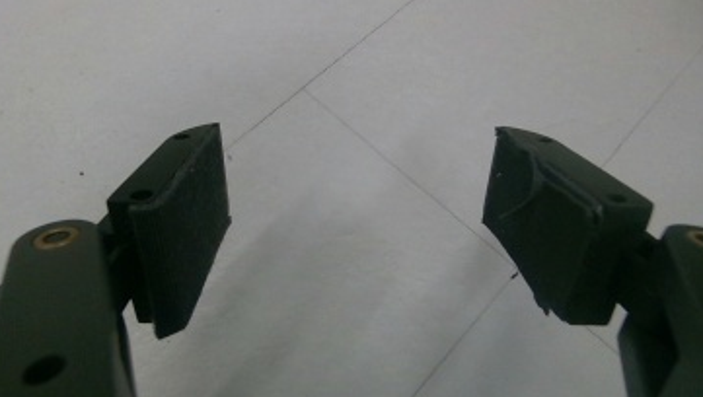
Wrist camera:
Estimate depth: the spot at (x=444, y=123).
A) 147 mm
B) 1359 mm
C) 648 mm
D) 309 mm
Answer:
A)
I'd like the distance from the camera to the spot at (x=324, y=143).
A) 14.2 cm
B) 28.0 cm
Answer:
A)
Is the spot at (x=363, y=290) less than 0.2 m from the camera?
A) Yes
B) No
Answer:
A)
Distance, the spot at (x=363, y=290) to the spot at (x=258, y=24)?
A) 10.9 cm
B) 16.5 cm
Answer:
A)
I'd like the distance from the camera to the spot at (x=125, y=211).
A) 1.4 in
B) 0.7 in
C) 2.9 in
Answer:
C)
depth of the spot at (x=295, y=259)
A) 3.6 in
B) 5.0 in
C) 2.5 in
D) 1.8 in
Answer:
B)
